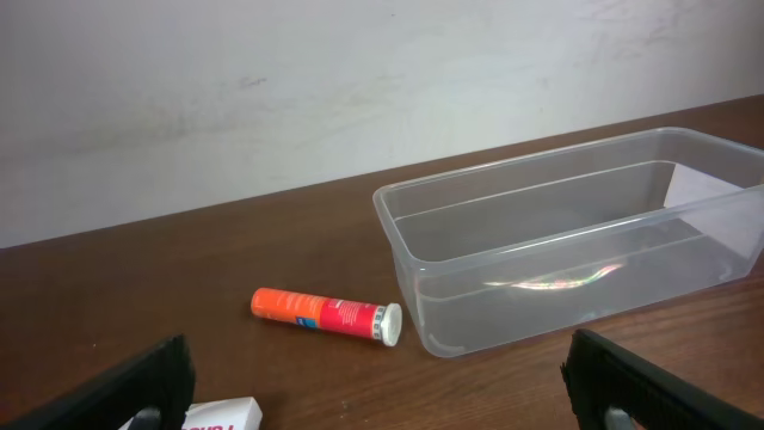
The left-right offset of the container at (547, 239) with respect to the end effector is 11.3 centimetres right.
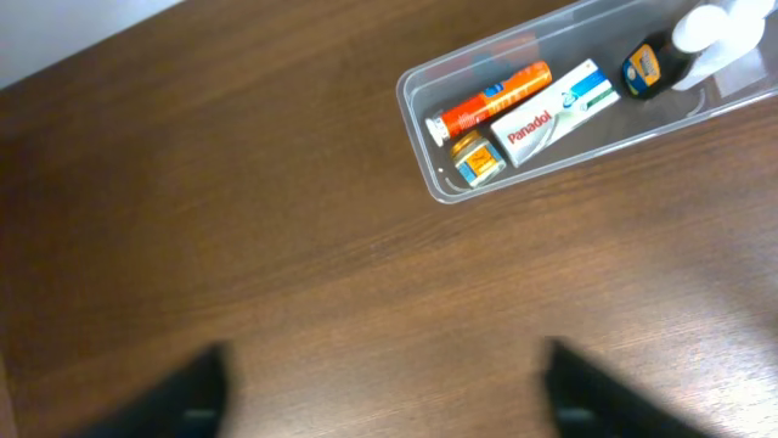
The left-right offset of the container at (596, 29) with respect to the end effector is 21.2 centimetres right.
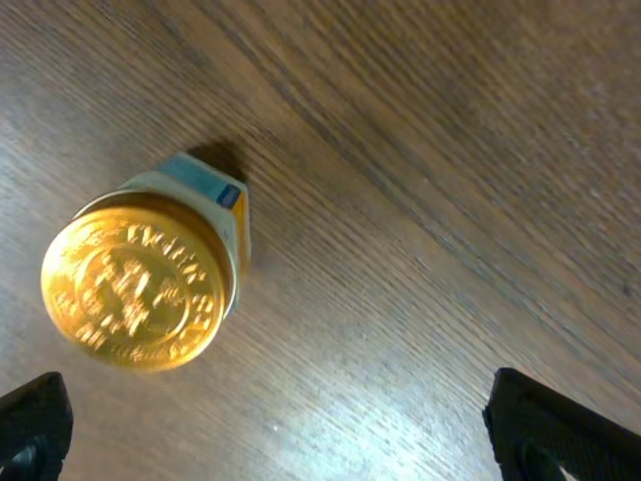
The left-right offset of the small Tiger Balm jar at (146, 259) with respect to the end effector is 2.8 centimetres left.
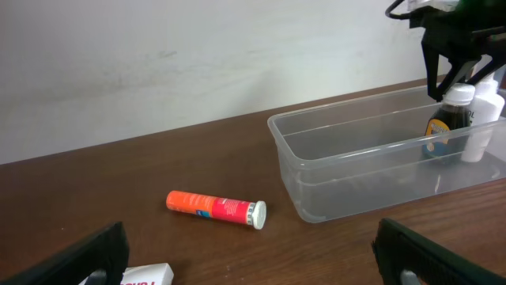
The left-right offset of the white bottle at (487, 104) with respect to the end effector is 29.6 centimetres right.
